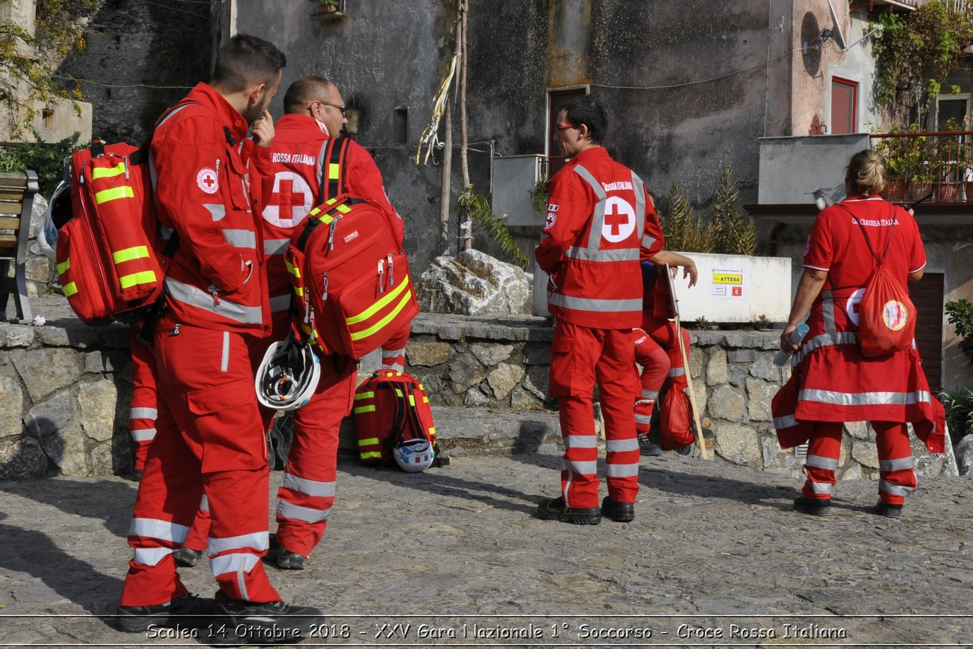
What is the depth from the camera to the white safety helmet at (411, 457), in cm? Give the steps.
Edges: (393, 455), (435, 455)
True size parallel to the image plane ≈ 24.8 cm
Size in pixels = 435 - 393 = 42 px
Focal length ≈ 1070 px
Depth = focal length · true size / size in pixels = 1070 · 24.8 / 42 = 631.8 cm
